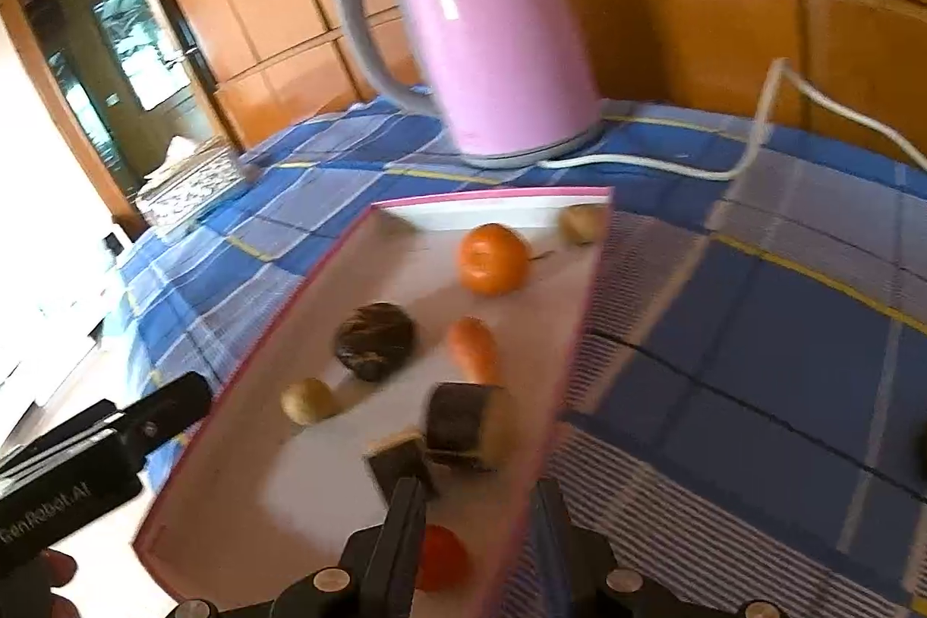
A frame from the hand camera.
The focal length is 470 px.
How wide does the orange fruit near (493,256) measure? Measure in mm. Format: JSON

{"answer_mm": 40}

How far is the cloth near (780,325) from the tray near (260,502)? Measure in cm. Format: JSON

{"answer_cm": 29}

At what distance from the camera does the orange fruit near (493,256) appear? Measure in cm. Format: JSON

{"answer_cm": 25}

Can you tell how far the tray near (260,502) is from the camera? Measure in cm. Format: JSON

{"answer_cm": 22}

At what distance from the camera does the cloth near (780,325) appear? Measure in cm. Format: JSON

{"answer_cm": 21}

